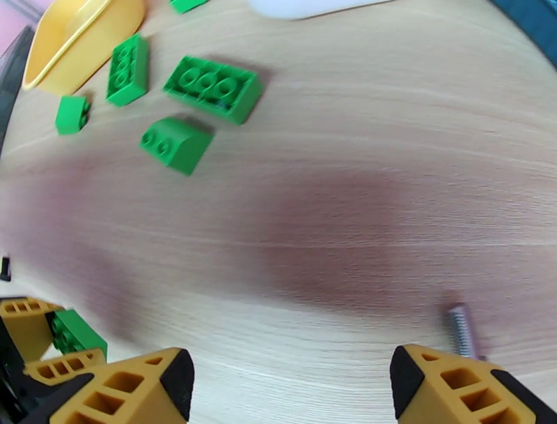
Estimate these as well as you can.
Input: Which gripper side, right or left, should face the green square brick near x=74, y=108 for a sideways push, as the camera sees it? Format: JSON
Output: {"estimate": "left"}
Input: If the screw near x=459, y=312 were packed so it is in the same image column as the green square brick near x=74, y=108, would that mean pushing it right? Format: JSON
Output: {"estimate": "no"}
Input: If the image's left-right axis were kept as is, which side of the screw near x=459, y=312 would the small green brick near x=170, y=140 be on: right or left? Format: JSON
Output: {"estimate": "left"}
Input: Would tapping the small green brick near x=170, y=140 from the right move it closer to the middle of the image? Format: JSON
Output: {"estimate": "no"}
